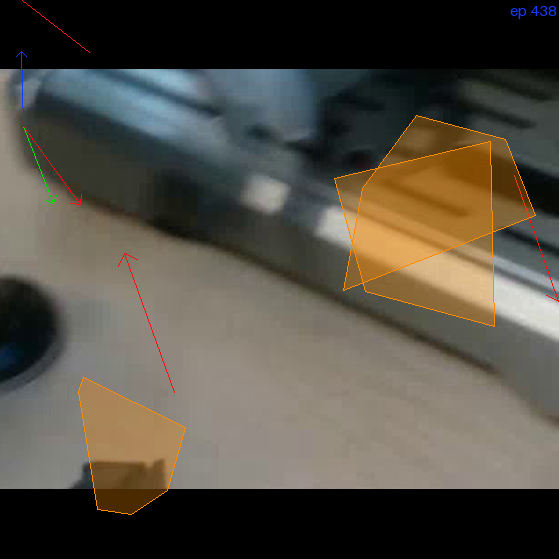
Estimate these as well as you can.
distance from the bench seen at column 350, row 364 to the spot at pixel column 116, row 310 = 9.7cm
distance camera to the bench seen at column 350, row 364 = 40.5cm
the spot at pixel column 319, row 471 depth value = 38.2cm
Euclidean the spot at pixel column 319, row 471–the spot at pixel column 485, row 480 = 5.7cm
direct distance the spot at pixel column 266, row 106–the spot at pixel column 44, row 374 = 13.5cm
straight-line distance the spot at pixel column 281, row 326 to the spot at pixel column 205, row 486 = 6.8cm
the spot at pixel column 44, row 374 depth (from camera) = 42.9cm
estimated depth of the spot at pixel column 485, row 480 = 36.8cm
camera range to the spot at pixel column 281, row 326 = 42.1cm
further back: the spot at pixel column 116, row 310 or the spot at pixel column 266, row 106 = the spot at pixel column 116, row 310
